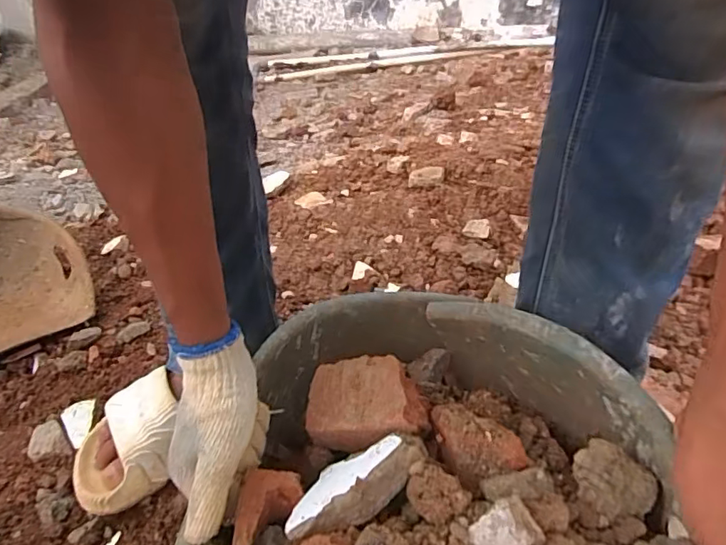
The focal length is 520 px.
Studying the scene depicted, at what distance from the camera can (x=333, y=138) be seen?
5.275 ft

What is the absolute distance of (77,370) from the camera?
704 mm

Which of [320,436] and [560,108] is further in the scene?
[560,108]

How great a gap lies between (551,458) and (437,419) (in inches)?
3.65

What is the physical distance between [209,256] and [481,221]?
2.256 feet

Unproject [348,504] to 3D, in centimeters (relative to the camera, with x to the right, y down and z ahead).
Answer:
(-1.1, 15.3, 35.4)

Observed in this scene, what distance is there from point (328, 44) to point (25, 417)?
2364 millimetres

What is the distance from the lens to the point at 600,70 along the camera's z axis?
427 mm

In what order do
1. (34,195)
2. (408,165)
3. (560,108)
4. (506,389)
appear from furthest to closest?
(34,195)
(408,165)
(506,389)
(560,108)

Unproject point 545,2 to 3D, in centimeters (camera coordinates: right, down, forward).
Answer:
(80.7, -122.5, 252.5)

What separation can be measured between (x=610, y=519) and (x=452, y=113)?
4.453 feet

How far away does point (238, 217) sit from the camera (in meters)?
0.476

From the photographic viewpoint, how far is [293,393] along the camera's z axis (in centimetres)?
51.3

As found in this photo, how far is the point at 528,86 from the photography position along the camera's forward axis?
1.775 m

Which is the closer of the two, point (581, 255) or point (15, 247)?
point (581, 255)

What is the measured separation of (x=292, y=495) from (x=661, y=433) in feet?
0.837

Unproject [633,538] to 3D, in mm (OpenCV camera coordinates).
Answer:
(171, 172, 380)

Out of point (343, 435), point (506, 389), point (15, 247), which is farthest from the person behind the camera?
point (15, 247)

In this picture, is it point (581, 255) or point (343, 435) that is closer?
point (343, 435)

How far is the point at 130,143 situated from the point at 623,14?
35.1cm

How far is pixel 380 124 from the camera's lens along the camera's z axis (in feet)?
5.473

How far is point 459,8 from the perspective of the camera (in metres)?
2.549

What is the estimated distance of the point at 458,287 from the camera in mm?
880
